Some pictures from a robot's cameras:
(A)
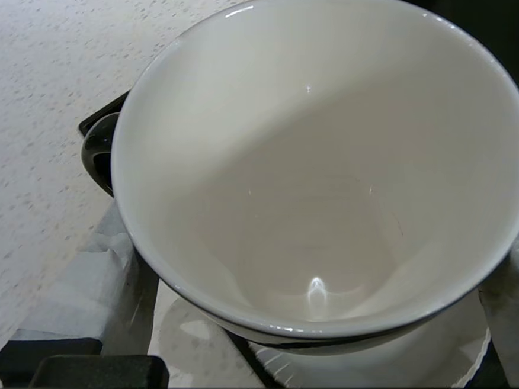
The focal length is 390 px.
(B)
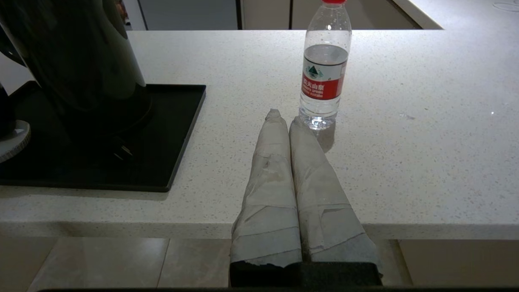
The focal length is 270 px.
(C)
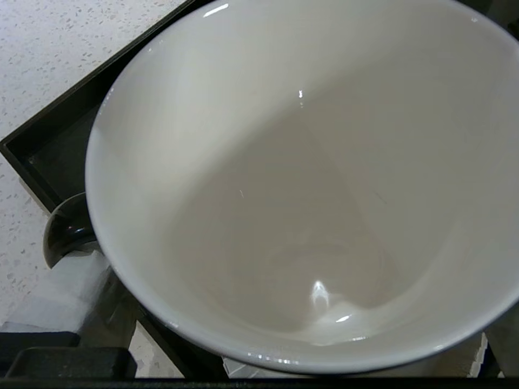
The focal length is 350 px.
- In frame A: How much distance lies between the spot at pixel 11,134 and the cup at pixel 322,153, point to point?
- 25.3 cm.
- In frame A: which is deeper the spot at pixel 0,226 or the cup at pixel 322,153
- The spot at pixel 0,226.
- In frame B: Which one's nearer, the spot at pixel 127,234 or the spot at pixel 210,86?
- The spot at pixel 127,234.
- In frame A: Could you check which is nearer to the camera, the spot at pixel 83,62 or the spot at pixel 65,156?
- The spot at pixel 65,156.
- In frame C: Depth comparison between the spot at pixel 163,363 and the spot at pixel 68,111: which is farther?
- The spot at pixel 68,111.
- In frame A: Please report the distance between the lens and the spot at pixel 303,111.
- 13.2 cm.
